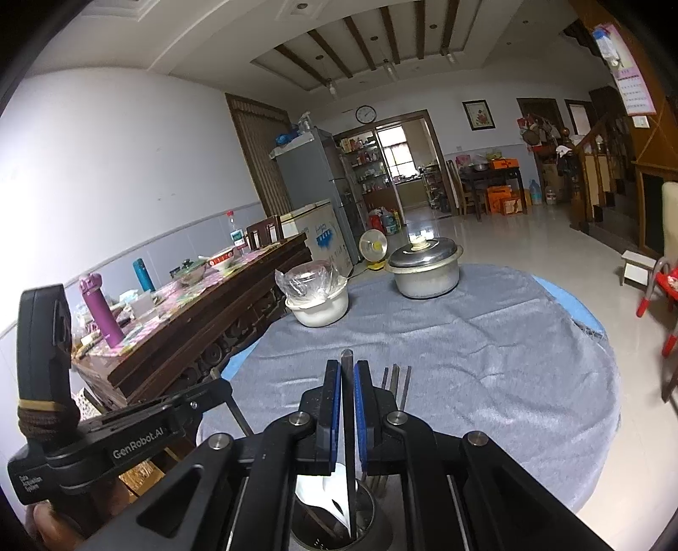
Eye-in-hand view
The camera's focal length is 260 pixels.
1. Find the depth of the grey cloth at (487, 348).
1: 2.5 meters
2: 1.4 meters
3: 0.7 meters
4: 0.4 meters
4
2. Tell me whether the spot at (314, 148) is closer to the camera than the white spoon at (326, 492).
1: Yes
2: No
2
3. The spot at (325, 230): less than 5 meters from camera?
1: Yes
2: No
1
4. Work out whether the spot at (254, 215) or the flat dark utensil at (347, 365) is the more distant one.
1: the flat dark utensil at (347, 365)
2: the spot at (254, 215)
2
